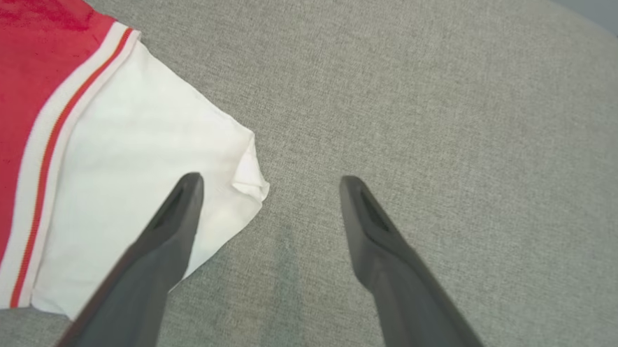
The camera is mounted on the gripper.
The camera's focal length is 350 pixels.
Q: distance between the spot at pixel (x=307, y=336) and the spot at pixel (x=545, y=162) (centimetres)?
approximately 19.2 centimetres

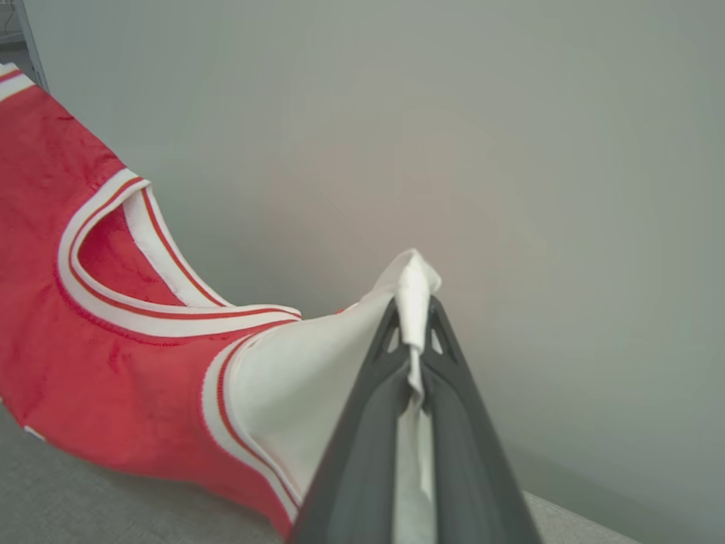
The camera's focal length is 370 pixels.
Q: distance between the spot at pixel (x=178, y=130) and the spot at pixel (x=703, y=362) (centimetres)?
approximately 58.7 centimetres

